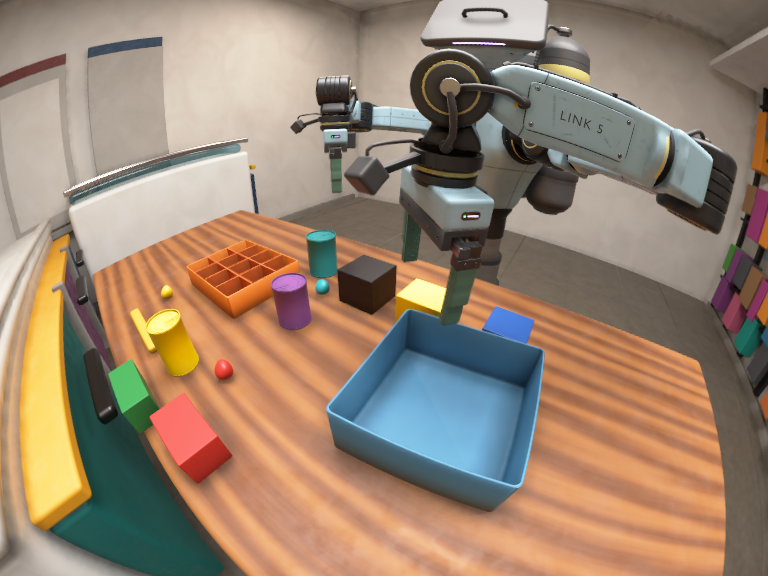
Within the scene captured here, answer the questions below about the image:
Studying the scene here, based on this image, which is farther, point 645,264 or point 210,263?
point 645,264

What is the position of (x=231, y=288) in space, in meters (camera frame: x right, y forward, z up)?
(-0.307, 0.545, -0.001)

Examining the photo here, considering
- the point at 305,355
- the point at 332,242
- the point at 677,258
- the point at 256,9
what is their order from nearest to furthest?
the point at 305,355, the point at 332,242, the point at 256,9, the point at 677,258

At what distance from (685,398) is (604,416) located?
22.4 cm

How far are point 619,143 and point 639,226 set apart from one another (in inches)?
138.35

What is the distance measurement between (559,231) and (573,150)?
11.413 feet

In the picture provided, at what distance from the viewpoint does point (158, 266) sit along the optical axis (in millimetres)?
696

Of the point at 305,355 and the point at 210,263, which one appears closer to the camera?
the point at 305,355

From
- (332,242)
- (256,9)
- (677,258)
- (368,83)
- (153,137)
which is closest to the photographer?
(332,242)

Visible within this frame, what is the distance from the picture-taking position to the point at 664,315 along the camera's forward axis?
190.6cm

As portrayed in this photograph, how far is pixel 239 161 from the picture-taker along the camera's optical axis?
86.14 inches

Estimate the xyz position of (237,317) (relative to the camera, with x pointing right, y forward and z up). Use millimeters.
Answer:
(-278, 517, -56)

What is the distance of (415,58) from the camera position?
118.62 inches

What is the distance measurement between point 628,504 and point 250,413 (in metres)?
0.50

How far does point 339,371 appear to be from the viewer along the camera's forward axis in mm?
419

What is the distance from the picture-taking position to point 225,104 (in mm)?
2275

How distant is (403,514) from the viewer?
24.3 cm

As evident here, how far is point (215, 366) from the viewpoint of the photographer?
0.38 meters

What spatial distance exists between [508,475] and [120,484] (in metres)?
0.76

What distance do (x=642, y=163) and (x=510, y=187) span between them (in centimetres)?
49.8

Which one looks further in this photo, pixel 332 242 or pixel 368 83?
pixel 368 83

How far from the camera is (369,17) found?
2.97 meters

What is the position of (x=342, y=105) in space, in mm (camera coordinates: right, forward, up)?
(-85, 528, 374)
